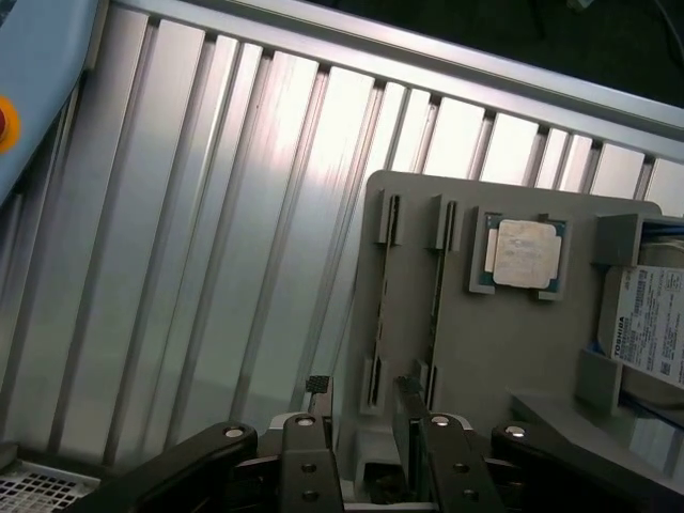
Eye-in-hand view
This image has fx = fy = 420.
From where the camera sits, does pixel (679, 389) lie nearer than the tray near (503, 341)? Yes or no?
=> Yes
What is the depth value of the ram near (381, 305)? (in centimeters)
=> 28.0 cm
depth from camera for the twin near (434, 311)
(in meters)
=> 0.279 m
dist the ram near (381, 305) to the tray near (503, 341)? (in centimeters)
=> 9.0 cm
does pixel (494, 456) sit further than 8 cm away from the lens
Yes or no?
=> Yes
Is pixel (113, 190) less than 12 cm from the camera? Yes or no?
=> No
